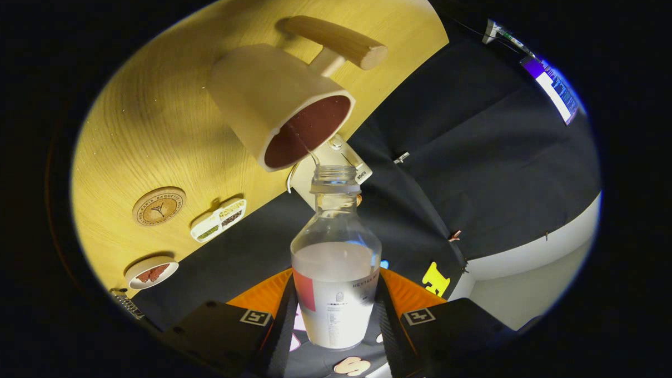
Find the real distance, not the image one, between the cup located at (282, 105) and the bottle located at (336, 274). [inches]

4.2 inches

Is the bottle located at (336, 274) in front of the surface at (318, 119), as seen from the camera?

yes

how much further is the surface at (483, 134) than the cup located at (282, 105) from the cam
[inches]

26.1 inches

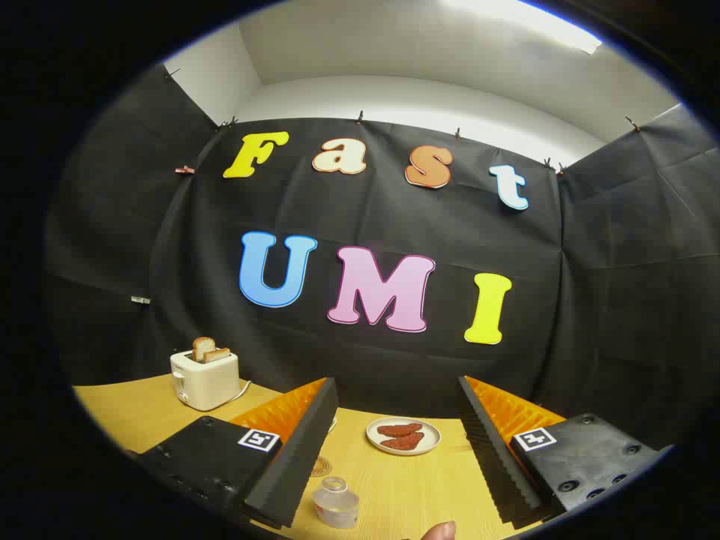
Find the real distance, not the image one, between the cream toaster located at (205, 379) and the white plate located at (403, 436). [inches]

21.4 inches

Is the surface at (486, 274) in front of the cream toaster located at (205, 379), as seen from the camera?

no

how much further is the surface at (314, 252) than the white plate located at (403, 436) from the cam
[inches]

15.8 inches

